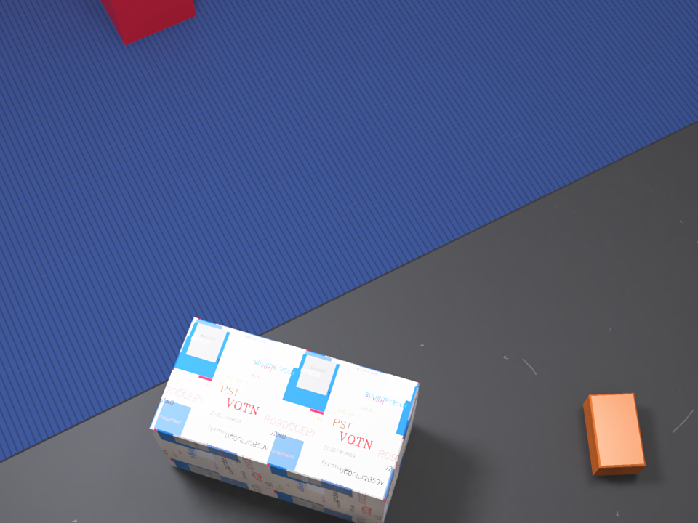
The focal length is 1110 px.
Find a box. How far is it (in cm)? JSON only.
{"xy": [286, 422], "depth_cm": 57.1}
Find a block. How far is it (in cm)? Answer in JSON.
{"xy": [614, 434], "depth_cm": 62.5}
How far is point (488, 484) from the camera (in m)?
0.633
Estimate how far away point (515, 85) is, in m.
1.680
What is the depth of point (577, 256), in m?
0.695
